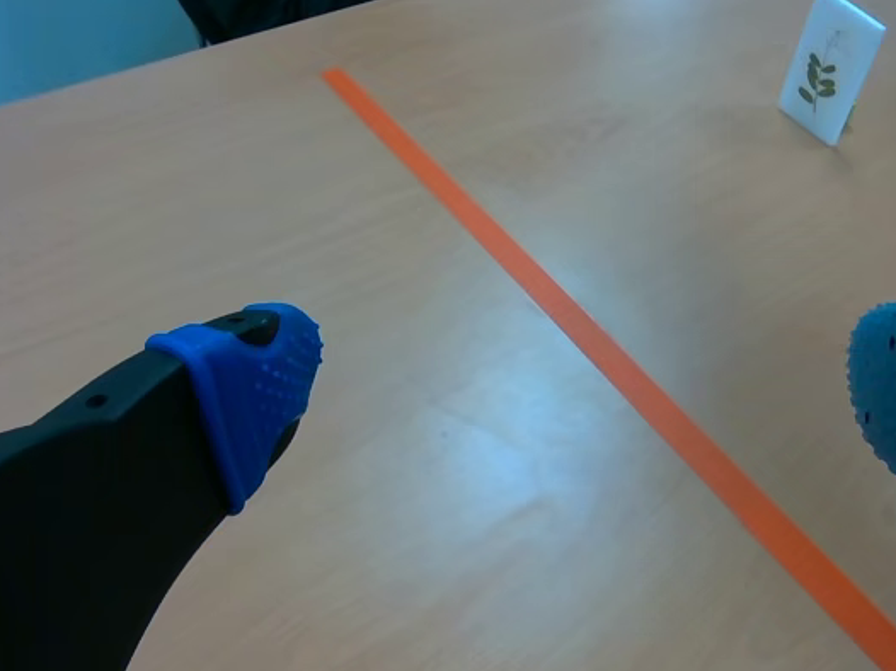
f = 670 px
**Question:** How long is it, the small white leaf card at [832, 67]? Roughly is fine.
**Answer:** About 0.09 m.

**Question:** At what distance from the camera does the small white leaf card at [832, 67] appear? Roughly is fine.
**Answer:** About 0.48 m.

